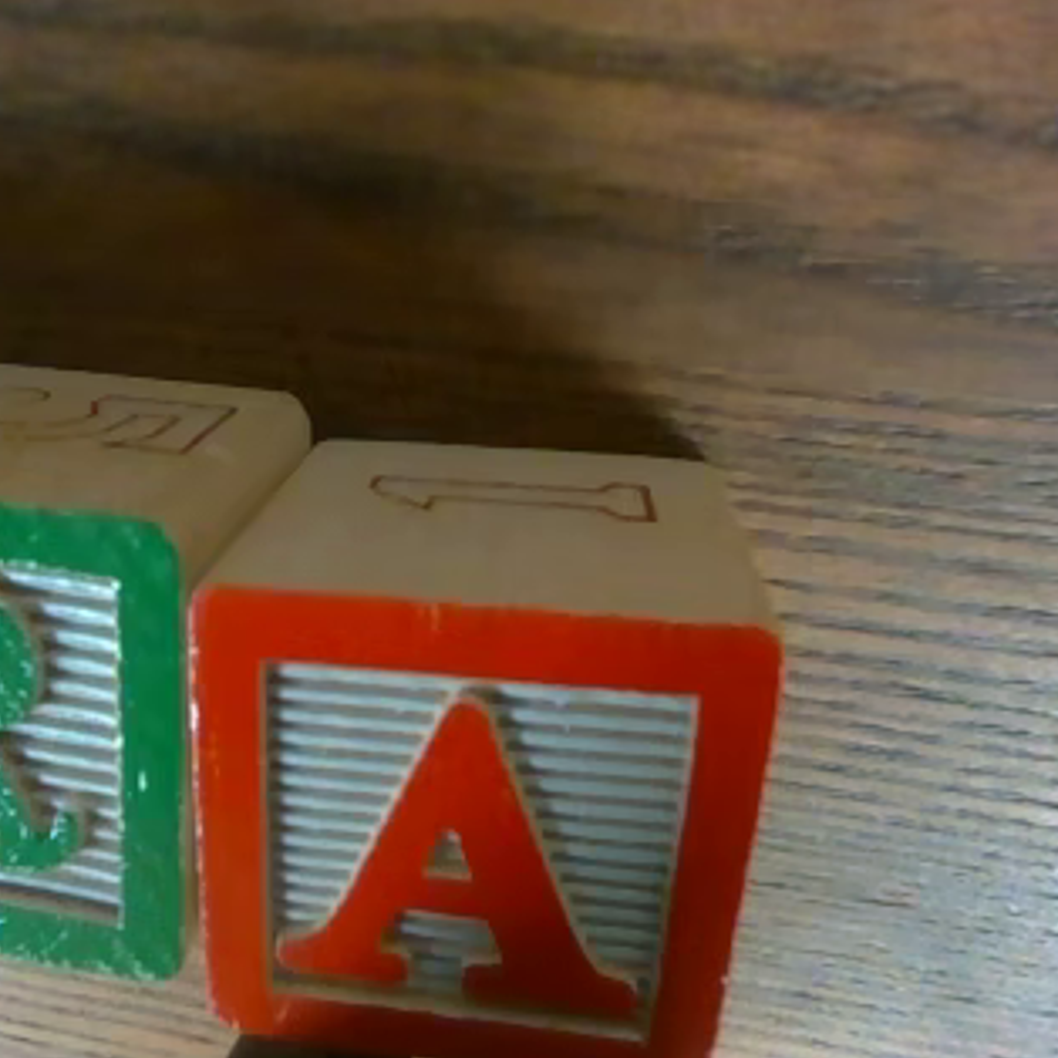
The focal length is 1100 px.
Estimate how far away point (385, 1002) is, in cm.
6.3
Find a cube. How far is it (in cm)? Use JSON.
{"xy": [483, 830], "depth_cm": 5.8}
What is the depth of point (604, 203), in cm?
7.4
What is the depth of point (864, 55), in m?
0.069
